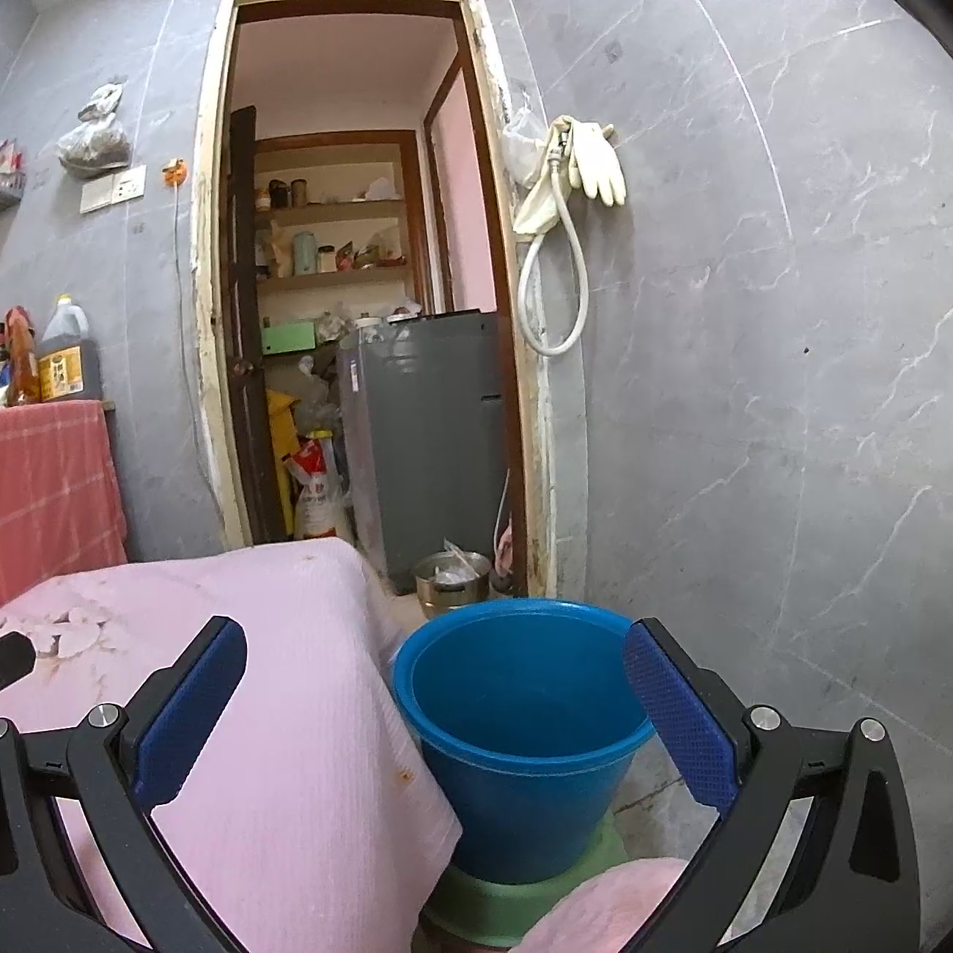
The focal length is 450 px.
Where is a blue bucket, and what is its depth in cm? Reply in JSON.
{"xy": [525, 712], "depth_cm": 52.2}
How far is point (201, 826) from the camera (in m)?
0.144
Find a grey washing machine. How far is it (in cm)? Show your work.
Location: (418, 385)
Endpoints: (417, 319), (431, 553)
Span in the image = √((431 − 417)² + (553 − 319)²) = 234 px
Actual span ≈ 72.1 cm
Distance = focal length × actual span / span in the image = 450 × 72.1 / 234 = 138.7 cm
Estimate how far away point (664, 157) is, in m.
0.556
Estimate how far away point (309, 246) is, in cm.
194.6
